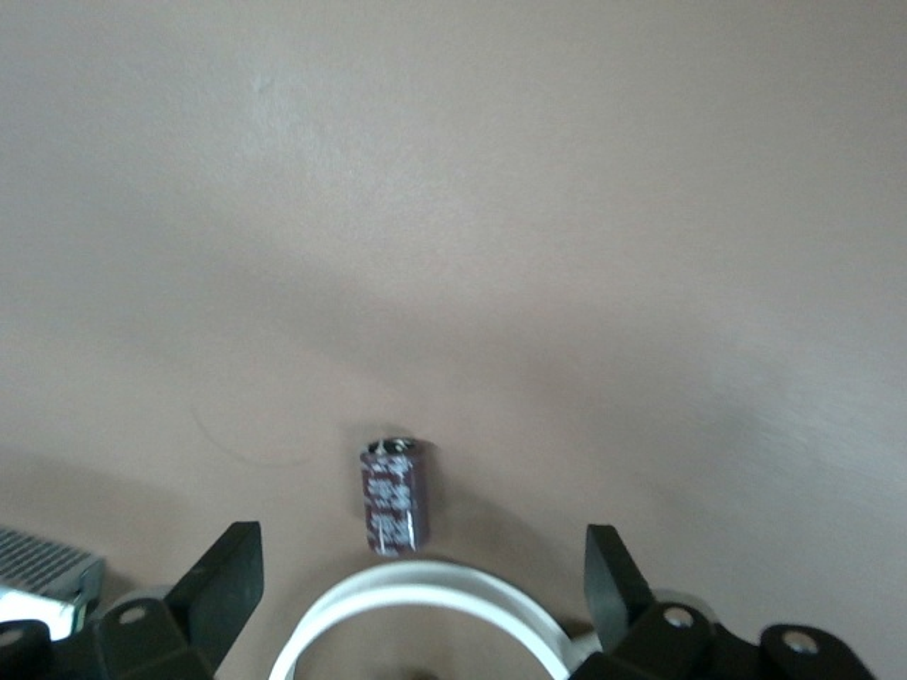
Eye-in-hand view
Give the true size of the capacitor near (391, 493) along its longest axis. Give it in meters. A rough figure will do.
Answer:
0.05m
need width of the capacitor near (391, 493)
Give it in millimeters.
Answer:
29mm
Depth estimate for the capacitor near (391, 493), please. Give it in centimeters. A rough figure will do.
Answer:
24cm
